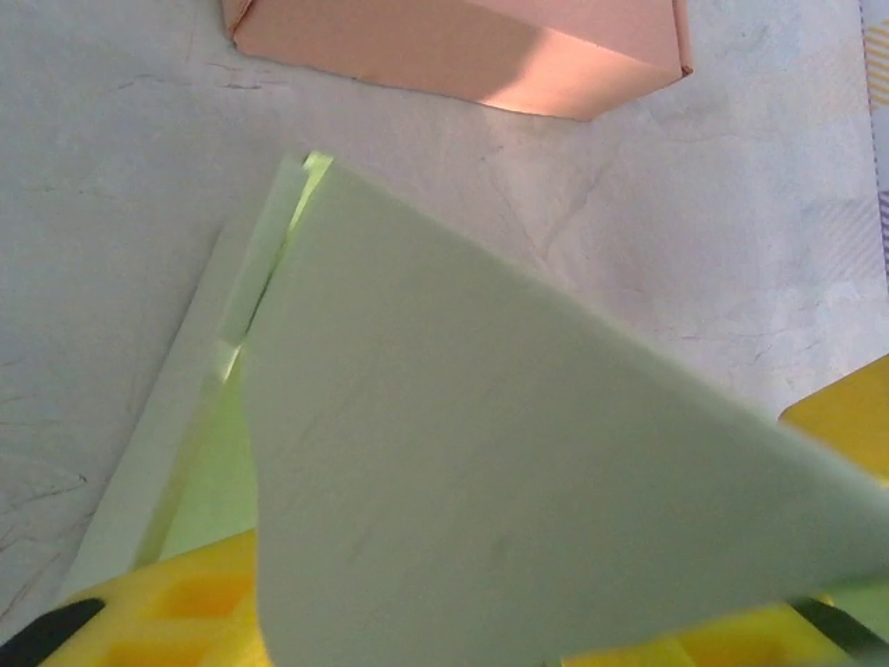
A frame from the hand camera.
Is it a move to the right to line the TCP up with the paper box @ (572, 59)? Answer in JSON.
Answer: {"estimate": true}
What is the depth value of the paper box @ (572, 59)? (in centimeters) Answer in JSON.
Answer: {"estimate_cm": 16.2}
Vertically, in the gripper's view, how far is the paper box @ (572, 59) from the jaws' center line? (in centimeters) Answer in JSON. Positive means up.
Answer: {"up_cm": 7.5}
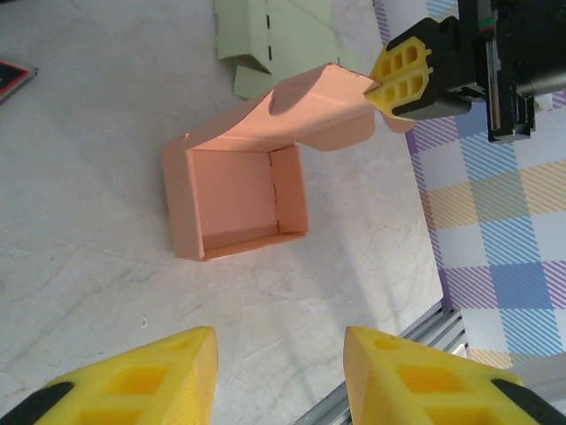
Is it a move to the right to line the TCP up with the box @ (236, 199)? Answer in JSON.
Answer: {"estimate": false}
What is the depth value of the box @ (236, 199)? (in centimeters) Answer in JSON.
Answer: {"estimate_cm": 37.7}
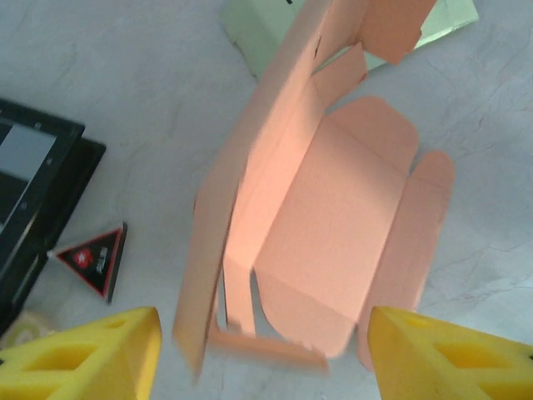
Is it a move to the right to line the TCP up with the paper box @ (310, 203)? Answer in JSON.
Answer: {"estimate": true}
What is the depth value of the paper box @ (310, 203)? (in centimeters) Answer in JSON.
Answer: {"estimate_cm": 28.0}
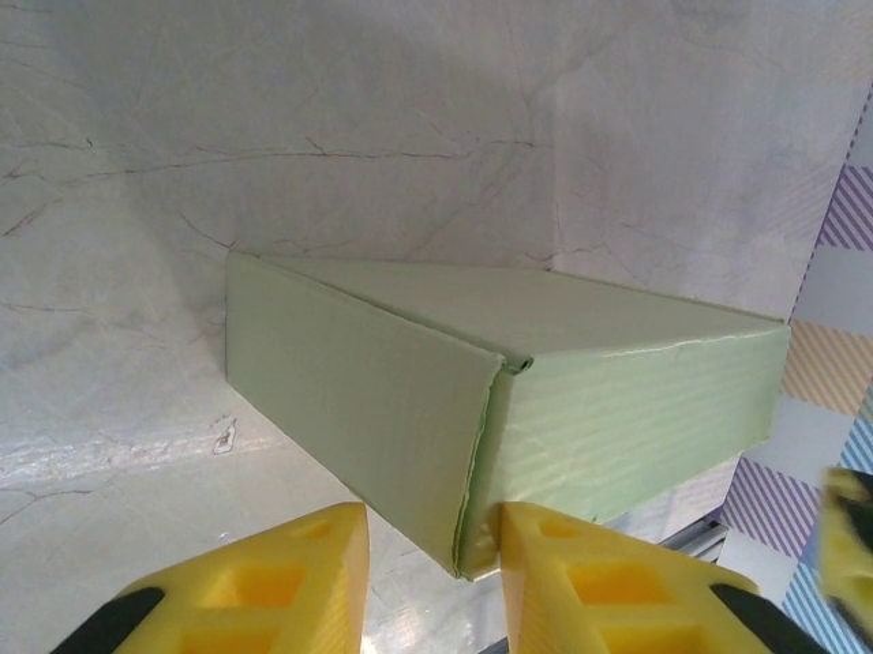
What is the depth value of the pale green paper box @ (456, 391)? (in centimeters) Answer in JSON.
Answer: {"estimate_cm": 8.6}
